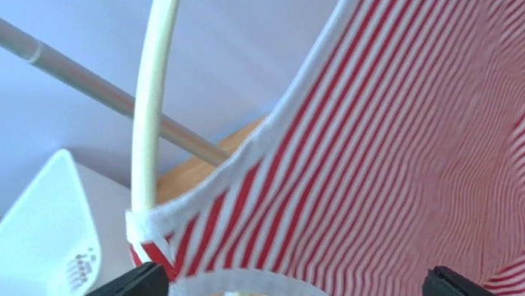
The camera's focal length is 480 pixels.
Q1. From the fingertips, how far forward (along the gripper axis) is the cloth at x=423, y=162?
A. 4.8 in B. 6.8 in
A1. A.

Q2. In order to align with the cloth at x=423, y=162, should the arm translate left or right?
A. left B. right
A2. B.

